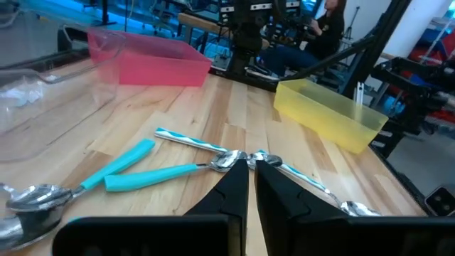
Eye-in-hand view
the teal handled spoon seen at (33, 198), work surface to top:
1.5cm
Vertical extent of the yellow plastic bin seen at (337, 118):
6.4cm
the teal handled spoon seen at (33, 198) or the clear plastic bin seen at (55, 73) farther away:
the clear plastic bin
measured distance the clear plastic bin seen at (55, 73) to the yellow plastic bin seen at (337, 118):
58.1cm
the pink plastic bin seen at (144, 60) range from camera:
47.0cm
